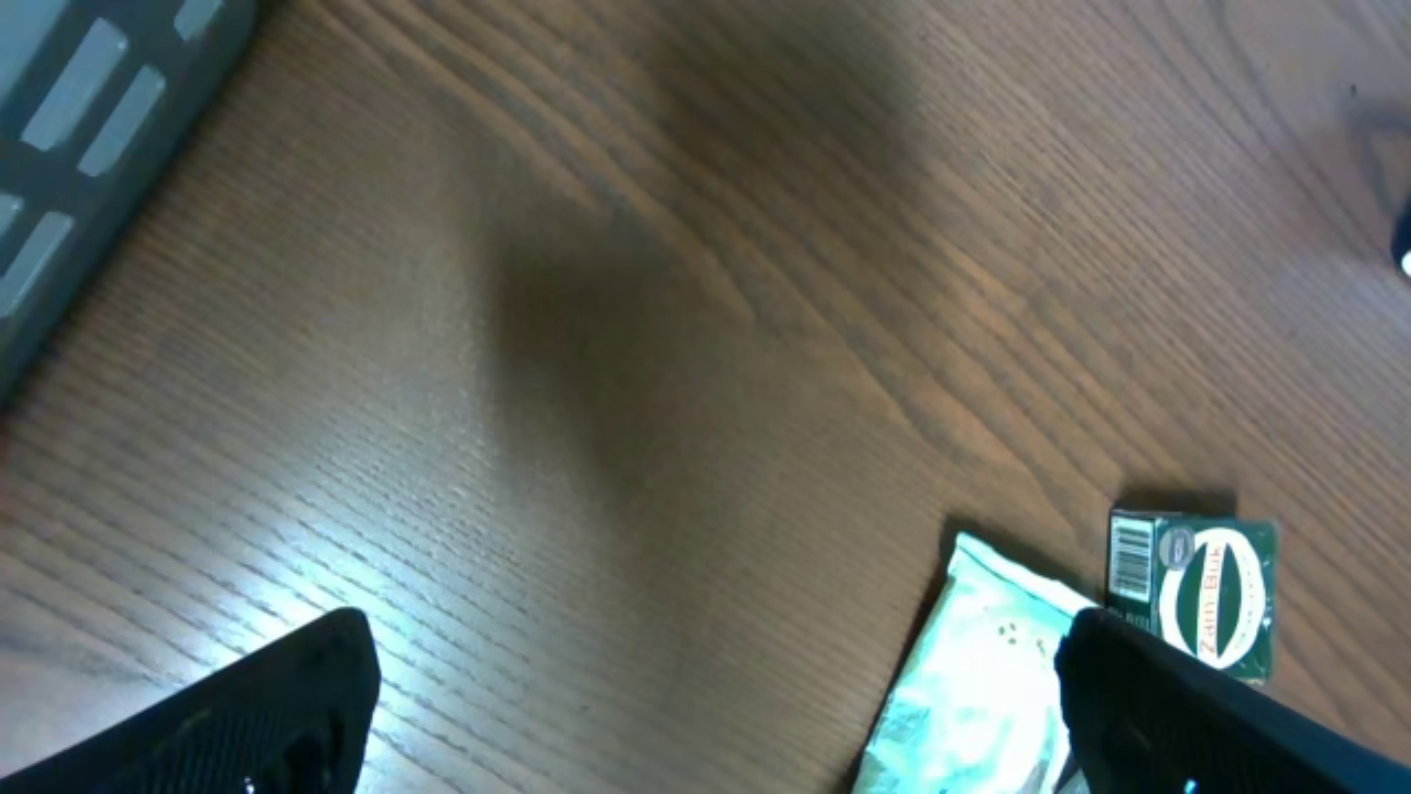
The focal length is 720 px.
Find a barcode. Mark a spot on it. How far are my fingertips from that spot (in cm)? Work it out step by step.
Where the fingertips would meet: pixel (704, 652), depth ≈ 9.5 cm
Barcode: pixel (1129, 565), depth ≈ 28.0 cm
Forward = object depth - fingertip depth = 28.0 - 9.5 = 18.5 cm
Right of the fingertips ≈ 16.6 cm
Down from the fingertips ≈ 3.2 cm
Distance = sqrt(forward^2 + right^2 + down^2) = sqrt(18.5^2 + 16.6^2 + 3.2^2) = 25.1 cm
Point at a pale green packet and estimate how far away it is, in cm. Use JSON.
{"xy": [973, 731], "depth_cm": 24.0}
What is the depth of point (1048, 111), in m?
0.281
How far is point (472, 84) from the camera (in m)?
0.222
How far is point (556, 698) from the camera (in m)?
0.229
